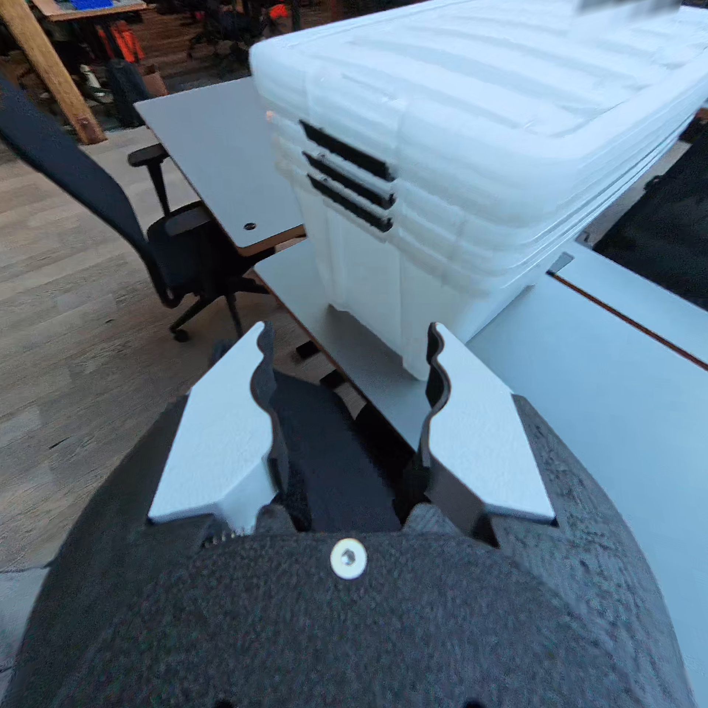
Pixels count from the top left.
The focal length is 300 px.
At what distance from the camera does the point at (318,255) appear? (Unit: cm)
It's about 56.9 cm away.
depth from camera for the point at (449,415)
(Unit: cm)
About 8.3 cm.
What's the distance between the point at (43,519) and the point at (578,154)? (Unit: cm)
I get 176.4 cm.
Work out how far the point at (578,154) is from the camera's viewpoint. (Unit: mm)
I'd say 204 mm.
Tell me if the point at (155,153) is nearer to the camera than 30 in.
No.
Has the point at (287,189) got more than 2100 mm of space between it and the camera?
No.
